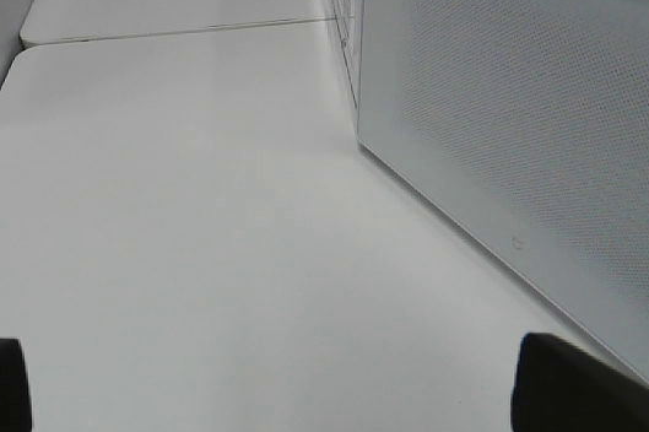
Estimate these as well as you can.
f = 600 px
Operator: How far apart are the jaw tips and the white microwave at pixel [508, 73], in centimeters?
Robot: 29.4 cm
